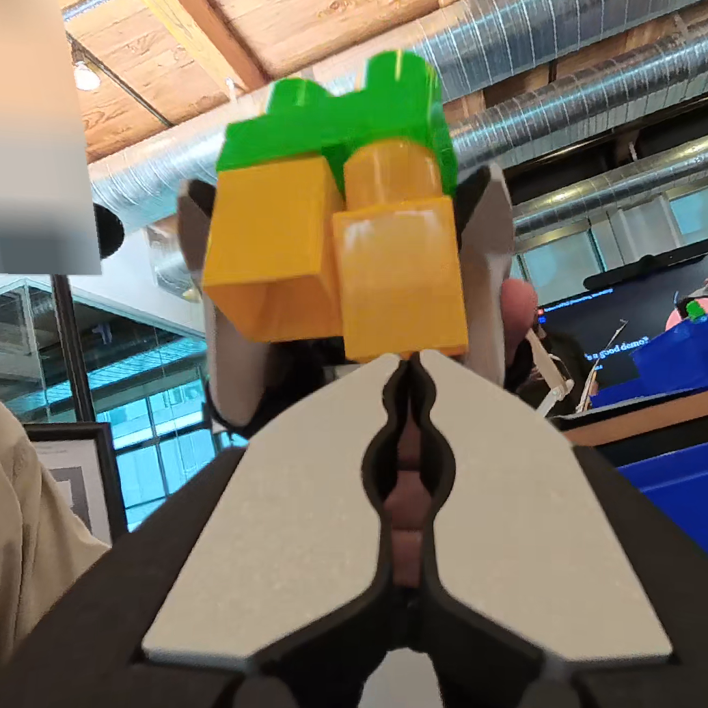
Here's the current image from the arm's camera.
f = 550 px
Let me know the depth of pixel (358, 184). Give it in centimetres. Its depth is about 15.1 centimetres.
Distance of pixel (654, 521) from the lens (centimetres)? It's roughly 7.5 centimetres from the lens.
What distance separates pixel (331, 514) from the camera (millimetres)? Looks like 81 millimetres.
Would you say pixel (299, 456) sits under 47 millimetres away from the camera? nope
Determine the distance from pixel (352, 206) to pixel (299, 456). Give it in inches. That's roughly 3.2 inches.
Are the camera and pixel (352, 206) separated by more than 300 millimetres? nope
